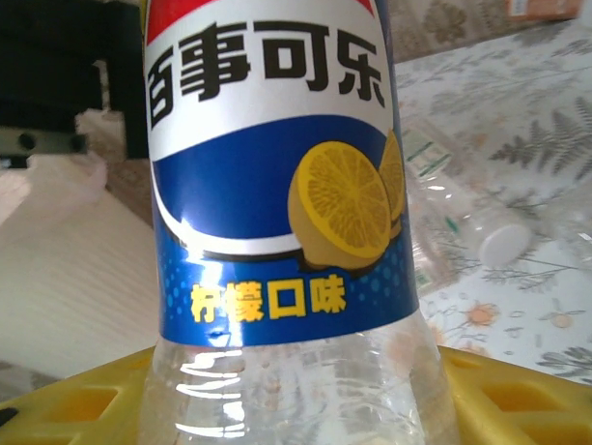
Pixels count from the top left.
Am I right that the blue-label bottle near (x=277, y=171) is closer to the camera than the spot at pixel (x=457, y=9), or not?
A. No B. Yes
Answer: B.
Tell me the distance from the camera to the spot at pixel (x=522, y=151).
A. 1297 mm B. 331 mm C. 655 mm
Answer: B.
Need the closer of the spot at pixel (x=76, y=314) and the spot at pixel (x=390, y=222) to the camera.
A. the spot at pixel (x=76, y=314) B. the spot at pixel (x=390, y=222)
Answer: B.
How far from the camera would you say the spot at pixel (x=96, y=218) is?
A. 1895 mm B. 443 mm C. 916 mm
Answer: B.
